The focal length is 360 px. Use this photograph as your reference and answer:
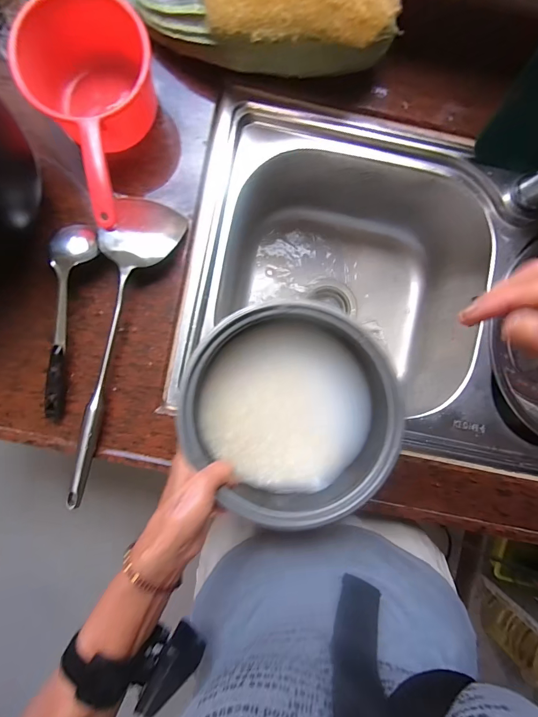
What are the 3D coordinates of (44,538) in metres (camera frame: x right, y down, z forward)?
(-1.166, 0.942, 1.803)

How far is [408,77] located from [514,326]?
44.5cm

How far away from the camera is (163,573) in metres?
0.263

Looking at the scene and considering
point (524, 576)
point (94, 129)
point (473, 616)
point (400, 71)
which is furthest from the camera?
point (473, 616)

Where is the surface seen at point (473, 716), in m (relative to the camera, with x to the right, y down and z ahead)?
(0.107, 0.187, 0.177)

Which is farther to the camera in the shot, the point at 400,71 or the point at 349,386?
the point at 400,71

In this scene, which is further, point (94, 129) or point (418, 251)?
point (418, 251)

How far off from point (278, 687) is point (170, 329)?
36.5cm

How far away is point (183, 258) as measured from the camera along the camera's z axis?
1.499 feet

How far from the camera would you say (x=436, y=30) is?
435 mm

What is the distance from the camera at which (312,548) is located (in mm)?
381

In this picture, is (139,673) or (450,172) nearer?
(139,673)

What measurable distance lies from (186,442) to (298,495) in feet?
0.476

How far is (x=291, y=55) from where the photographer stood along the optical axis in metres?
0.436

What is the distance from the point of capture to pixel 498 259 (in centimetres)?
49.8

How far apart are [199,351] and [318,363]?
0.134m

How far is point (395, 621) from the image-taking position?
28.5cm

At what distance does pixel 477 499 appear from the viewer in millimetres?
452

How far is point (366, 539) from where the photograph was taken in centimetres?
39.6

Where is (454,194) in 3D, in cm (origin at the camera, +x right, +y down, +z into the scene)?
(27.4, -23.9, 53.8)

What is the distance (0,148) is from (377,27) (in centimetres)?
40.8

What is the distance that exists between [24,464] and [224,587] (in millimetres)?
1748

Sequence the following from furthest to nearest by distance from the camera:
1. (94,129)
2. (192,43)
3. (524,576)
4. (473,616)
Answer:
(473,616)
(524,576)
(192,43)
(94,129)
